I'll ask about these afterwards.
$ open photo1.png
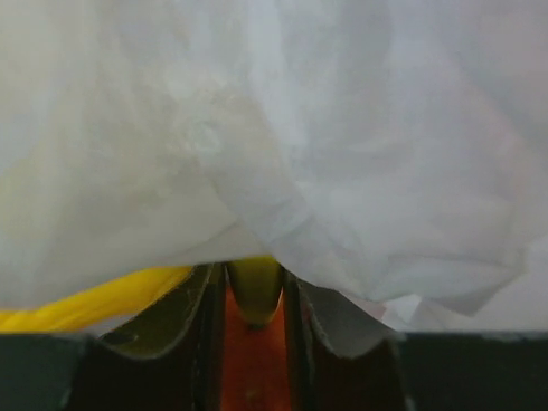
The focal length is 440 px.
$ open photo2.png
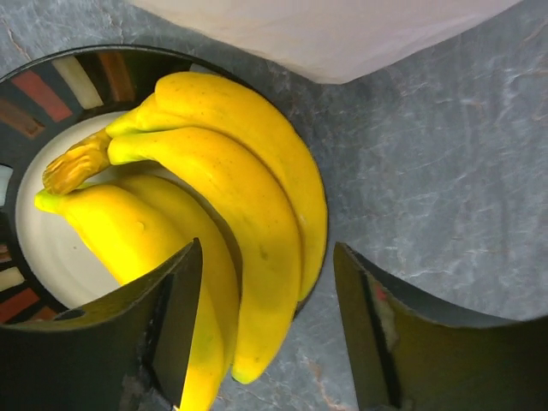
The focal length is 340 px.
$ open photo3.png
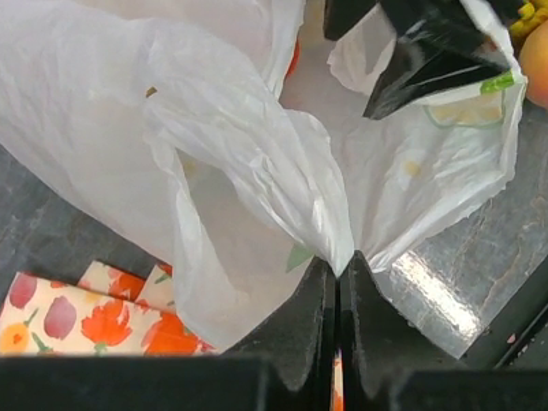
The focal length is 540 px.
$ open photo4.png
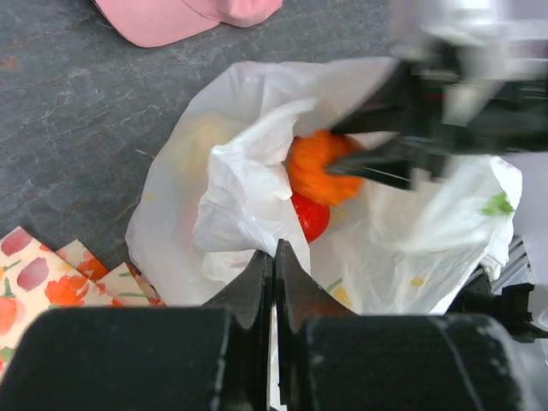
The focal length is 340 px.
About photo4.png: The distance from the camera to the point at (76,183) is 33.3 cm.
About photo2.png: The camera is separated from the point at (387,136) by 22.3 cm.
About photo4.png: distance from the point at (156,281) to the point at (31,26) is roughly 28.3 cm
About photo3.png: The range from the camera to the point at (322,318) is 9.9 cm.
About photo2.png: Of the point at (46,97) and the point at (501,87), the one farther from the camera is the point at (501,87).
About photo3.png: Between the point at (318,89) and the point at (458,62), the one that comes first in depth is the point at (458,62).
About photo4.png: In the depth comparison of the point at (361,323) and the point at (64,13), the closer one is the point at (361,323).
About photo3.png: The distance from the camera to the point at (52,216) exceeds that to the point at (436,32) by 23.4 cm.
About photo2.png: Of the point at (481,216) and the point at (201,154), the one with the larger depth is the point at (481,216).
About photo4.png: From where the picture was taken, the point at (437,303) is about 27.3 cm away.
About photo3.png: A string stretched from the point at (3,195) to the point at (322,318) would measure 39.0 cm.
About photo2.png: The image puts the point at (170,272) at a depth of 11.0 cm.
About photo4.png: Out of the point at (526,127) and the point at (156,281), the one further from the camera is the point at (156,281).
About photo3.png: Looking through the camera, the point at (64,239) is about 42.3 cm away.
